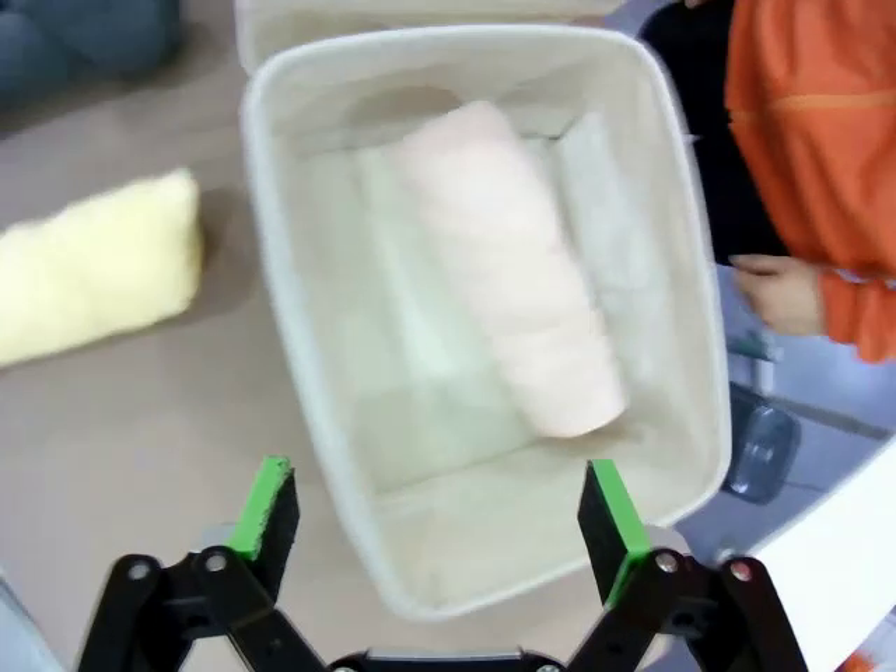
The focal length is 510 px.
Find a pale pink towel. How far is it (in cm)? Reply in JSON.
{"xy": [490, 213], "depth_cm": 27.4}
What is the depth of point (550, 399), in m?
0.31
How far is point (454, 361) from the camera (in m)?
0.35
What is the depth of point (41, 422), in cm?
26.7
